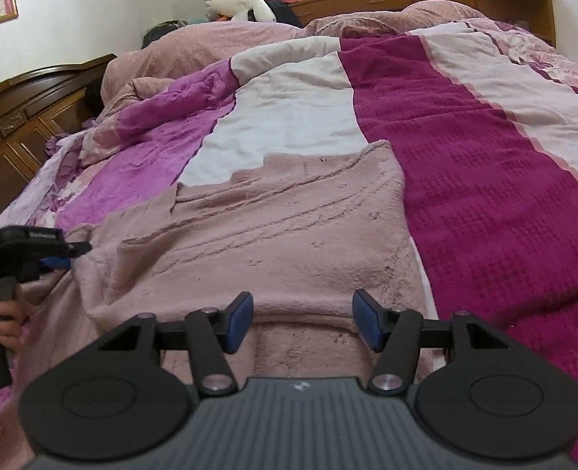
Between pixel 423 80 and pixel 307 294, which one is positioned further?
pixel 423 80

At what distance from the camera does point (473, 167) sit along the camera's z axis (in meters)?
0.223

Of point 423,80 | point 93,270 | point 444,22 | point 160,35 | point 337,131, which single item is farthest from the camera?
point 160,35

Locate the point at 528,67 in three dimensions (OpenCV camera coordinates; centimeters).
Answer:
(45.6, -32.1, 34.3)

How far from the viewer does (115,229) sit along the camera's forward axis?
1.166ft

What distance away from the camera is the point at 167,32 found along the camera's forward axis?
1.956 metres

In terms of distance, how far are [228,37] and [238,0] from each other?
4.198 feet

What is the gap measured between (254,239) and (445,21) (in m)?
0.947

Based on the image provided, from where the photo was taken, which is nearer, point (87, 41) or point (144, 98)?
point (144, 98)

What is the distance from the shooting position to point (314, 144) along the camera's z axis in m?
0.353

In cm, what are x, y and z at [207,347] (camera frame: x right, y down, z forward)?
(-2.2, 3.0, 7.1)

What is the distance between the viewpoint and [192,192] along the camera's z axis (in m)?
0.365

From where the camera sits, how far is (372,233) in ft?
0.640

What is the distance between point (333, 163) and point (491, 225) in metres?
0.176

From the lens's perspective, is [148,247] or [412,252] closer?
[412,252]

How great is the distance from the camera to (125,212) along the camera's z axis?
1.237 ft

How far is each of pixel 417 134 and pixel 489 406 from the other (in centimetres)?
30.7

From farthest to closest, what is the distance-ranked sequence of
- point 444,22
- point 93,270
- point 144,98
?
point 144,98
point 444,22
point 93,270

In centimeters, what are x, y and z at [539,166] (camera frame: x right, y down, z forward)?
(23.6, -6.4, 19.4)

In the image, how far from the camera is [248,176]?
33.6 cm

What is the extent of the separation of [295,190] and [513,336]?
0.722ft

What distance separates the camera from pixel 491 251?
15.5cm

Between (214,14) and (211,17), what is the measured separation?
0.055m
